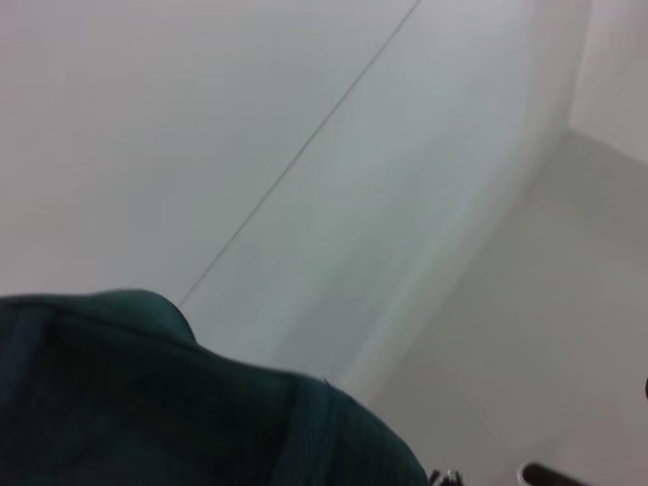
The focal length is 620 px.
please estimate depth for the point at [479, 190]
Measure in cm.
122.1

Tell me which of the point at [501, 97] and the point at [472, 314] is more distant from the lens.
point at [472, 314]

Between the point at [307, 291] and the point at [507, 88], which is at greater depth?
point at [507, 88]

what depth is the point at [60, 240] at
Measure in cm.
48.8

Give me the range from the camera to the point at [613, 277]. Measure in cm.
144.6

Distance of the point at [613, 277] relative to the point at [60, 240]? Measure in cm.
130.8

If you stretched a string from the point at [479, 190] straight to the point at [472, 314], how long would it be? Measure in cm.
36.6

